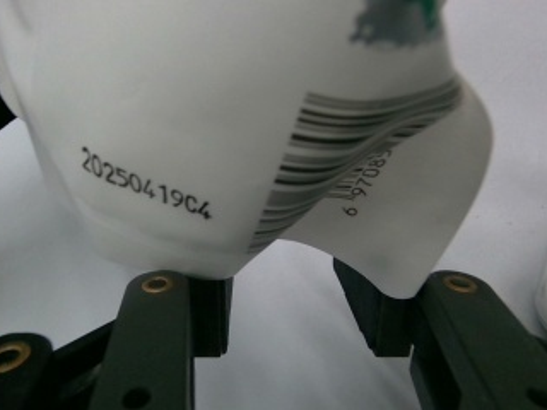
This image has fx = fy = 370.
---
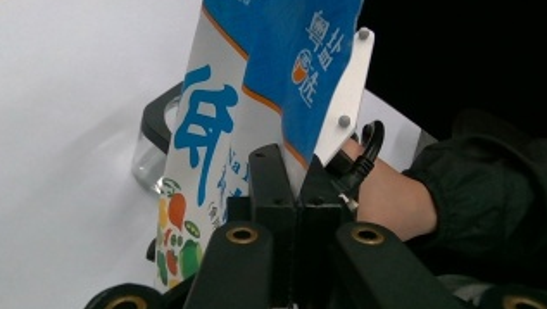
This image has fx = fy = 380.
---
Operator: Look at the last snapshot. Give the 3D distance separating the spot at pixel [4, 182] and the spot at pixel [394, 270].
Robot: around 32.0 cm
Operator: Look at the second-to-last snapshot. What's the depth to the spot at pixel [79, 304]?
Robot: around 17.2 cm
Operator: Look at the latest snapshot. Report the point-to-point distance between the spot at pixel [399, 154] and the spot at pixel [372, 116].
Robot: around 6.6 cm
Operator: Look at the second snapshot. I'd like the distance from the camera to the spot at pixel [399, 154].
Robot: around 51.8 cm
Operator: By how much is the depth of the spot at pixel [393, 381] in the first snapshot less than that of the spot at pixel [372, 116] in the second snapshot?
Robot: 43.1 cm
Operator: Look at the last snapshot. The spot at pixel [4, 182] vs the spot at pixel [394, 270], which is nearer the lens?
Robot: the spot at pixel [394, 270]
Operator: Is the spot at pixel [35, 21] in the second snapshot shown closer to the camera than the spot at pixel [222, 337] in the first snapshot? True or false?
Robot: false
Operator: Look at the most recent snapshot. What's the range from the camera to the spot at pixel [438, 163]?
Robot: around 30.1 cm
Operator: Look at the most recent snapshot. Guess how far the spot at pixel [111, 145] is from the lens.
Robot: around 34.1 cm
